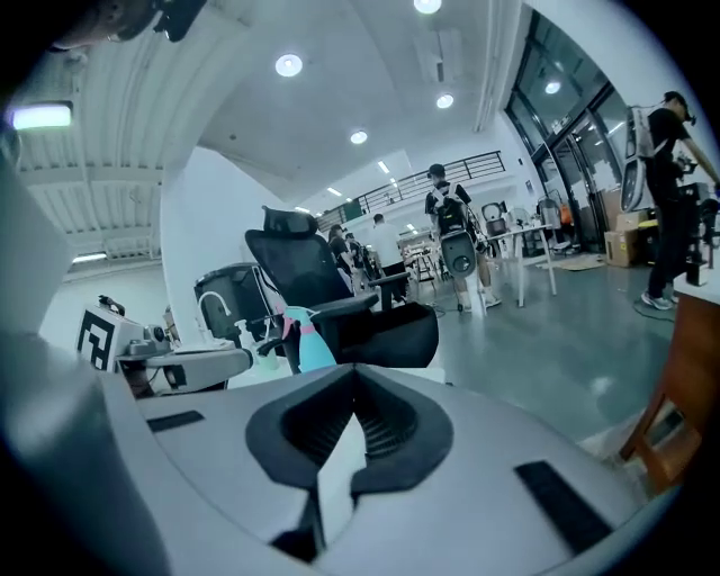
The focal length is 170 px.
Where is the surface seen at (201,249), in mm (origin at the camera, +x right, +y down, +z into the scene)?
(-2172, -476, 1831)

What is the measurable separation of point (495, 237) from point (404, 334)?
189.9cm

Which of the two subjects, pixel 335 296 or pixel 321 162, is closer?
pixel 335 296

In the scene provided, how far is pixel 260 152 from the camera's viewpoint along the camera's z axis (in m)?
3.63

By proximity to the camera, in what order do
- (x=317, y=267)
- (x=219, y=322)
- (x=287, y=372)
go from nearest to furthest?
1. (x=287, y=372)
2. (x=317, y=267)
3. (x=219, y=322)

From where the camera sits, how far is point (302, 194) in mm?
5635

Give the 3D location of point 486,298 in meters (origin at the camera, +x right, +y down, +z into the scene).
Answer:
(1.389, 0.165, 1.590)

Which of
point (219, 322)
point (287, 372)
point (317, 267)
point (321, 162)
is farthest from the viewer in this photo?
point (321, 162)

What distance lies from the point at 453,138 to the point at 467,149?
0.52 m

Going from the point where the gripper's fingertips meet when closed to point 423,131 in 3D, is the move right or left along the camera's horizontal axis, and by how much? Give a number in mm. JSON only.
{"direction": "right", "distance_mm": 1980}

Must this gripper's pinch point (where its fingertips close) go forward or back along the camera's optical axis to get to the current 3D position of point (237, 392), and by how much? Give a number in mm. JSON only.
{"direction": "back", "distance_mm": 51}

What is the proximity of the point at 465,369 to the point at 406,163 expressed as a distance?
19.354 ft

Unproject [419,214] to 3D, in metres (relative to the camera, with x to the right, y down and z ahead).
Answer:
(1.874, -2.158, 4.907)

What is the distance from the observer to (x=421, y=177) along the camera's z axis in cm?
460.5

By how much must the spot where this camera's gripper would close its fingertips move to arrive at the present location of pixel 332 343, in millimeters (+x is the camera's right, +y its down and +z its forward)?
(-62, 105, 322)

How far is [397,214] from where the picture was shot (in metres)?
5.17

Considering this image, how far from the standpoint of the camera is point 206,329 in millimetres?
864

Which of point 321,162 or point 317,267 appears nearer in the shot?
point 317,267

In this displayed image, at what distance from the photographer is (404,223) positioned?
5195mm

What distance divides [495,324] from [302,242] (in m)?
1.64

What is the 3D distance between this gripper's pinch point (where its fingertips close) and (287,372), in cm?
43.6

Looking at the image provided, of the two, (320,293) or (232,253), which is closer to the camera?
(320,293)

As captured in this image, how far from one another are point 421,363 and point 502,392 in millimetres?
630

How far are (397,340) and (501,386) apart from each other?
2.327 feet

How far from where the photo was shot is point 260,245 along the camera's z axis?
64.6 cm

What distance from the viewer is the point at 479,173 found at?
3844 mm

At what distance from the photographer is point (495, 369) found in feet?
2.53
